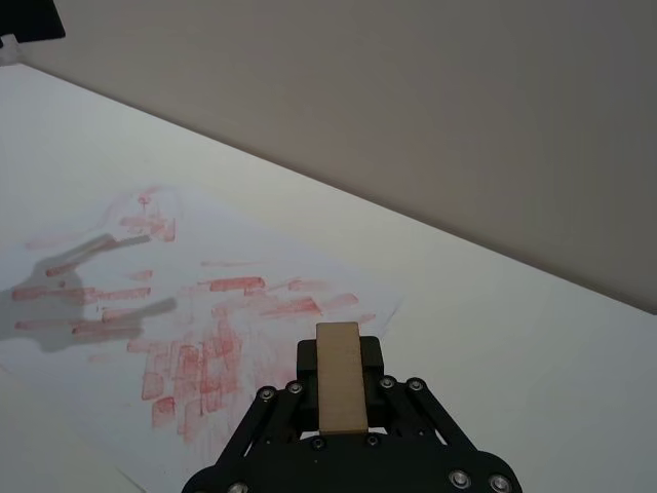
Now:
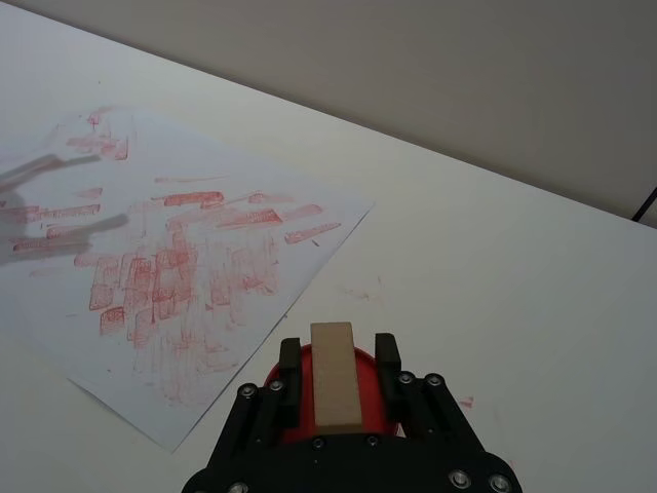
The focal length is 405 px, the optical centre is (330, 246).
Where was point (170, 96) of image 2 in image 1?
[213, 175]
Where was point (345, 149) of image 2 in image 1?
[377, 235]
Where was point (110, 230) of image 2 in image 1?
[160, 315]
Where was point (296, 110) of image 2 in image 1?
[330, 193]
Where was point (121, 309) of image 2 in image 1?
[171, 400]
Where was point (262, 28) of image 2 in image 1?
[301, 117]
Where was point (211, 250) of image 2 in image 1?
[255, 339]
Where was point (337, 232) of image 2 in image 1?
[372, 323]
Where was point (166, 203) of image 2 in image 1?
[212, 288]
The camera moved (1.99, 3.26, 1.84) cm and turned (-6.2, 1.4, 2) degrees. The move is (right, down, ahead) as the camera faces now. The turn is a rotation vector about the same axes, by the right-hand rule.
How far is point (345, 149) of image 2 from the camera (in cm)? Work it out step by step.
In image 1: (377, 235)
Lens distortion: small
Without the rotation = (377, 235) rotated by (6.2, -1.4, -2) degrees = (366, 189)
Disparity in y = 189 - 149 = 40 px
Pixels from centre = 189 - 246 = -57 px
Depth = (focal length * move down - pixels from centre * move ahead) / disparity = (405 * 3.26 - (-57) * 1.84) / 40 = (1320.3 - (-104.88)) / 40 = 1425.18 / 40 = 35.6 cm
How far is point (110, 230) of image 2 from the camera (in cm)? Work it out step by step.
In image 1: (160, 315)
Lens distortion: small
Without the rotation = (160, 315) rotated by (6.2, -1.4, -2) degrees = (152, 277)
Disparity in y = 277 - 230 = 47 px
Pixels from centre = 277 - 246 = 31 px
Depth = (focal length * move down - pixels from centre * move ahead) / disparity = (405 * 3.26 - 31 * 1.84) / 47 = (1320.3 - 57.04) / 47 = 1263.26 / 47 = 26.9 cm
